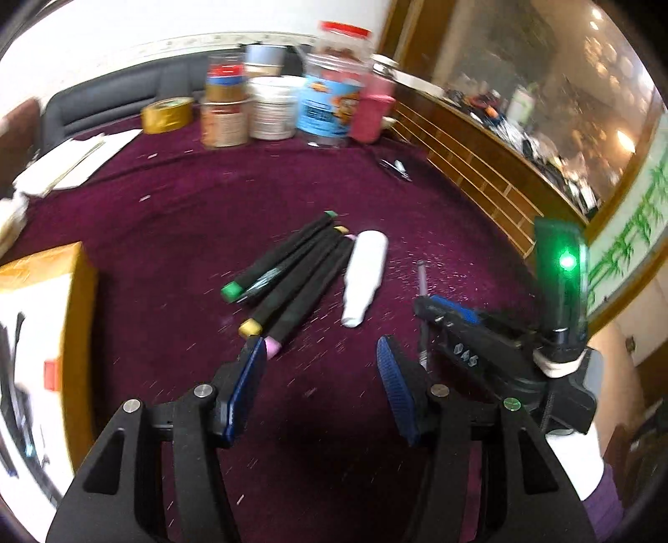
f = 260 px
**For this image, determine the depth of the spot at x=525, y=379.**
The depth is 9.0 centimetres.

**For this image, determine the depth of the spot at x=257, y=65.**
36.8 centimetres from the camera.

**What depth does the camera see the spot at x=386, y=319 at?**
About 22.1 centimetres from the camera.

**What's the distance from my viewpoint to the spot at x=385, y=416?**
The camera is 16.6 centimetres from the spot at x=385, y=416.

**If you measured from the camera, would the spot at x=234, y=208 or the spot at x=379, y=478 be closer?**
The spot at x=379, y=478 is the nearer one.

